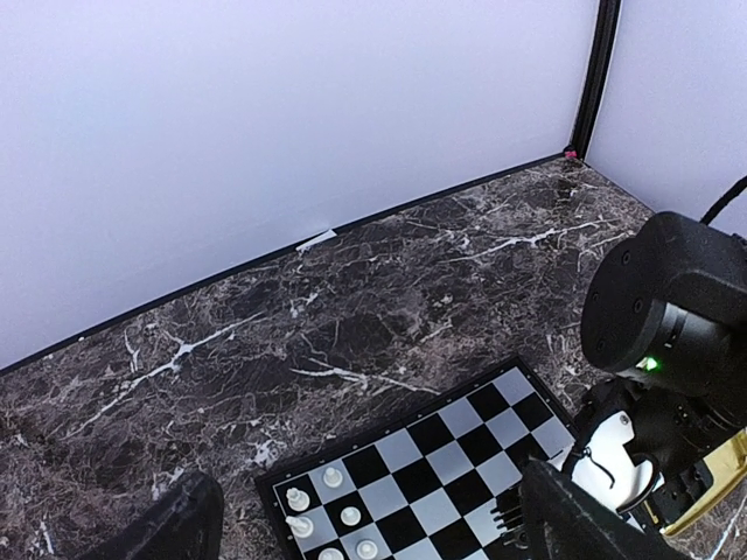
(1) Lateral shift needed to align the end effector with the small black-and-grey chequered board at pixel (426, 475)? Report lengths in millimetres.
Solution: 49 mm right to line up with the small black-and-grey chequered board at pixel (426, 475).
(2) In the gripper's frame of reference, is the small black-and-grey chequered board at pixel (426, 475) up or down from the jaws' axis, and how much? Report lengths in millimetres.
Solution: The up/down move of the end effector in its own frame that lines it up with the small black-and-grey chequered board at pixel (426, 475) is 186 mm down.
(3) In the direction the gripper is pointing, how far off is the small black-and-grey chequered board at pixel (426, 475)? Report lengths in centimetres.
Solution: That'd be 15.2 cm.
